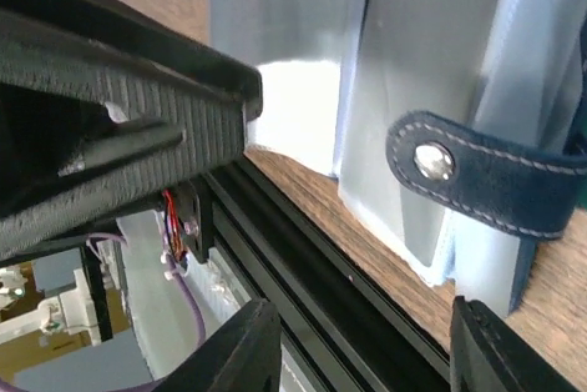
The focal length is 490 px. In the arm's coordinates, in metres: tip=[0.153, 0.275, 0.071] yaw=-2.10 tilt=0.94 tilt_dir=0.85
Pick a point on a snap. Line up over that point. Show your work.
Snap: pixel (434, 161)
Where the gripper would land: (525, 254)
Offset right in the picture ≈ -0.012 m
Offset up in the picture ≈ 0.027 m
Picture right, in the arm's axes = (cos(yaw), sin(yaw)) = (cos(-2.10), sin(-2.10)) = (-0.505, -0.863)
Picture up, in the arm's axes = (-sin(yaw), cos(yaw)) = (0.863, -0.505)
Move = offset right × picture right + offset up × picture up = -0.012 × (-0.505, -0.863) + 0.027 × (0.863, -0.505) = (0.029, -0.003) m
New position = tip + move = (0.153, 0.275) + (0.029, -0.003) = (0.182, 0.272) m
Length of the move = √(0.029² + (-0.003)²) = 0.029 m
Lined up to begin with (within 0.02 m)? 0.029 ≥ 0.02, so no
